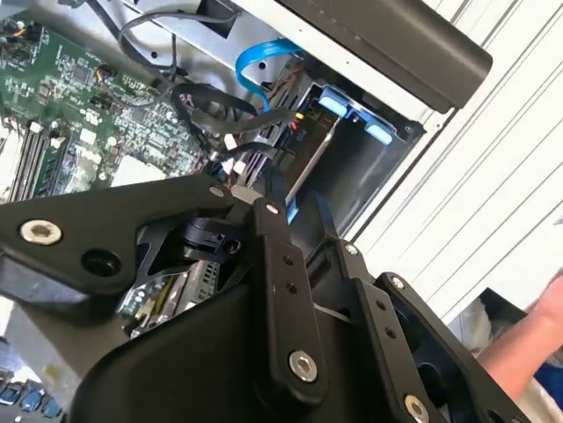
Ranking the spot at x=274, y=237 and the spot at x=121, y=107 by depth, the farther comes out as the spot at x=121, y=107.
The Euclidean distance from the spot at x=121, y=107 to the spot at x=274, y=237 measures 11.3 in.
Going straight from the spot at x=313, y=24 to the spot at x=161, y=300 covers 13.6 in.
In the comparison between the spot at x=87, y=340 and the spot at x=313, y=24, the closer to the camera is the spot at x=87, y=340.
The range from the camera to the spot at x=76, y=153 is 13.7 in.
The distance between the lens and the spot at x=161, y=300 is 16.0 in.
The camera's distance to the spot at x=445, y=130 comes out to 14.2 in.
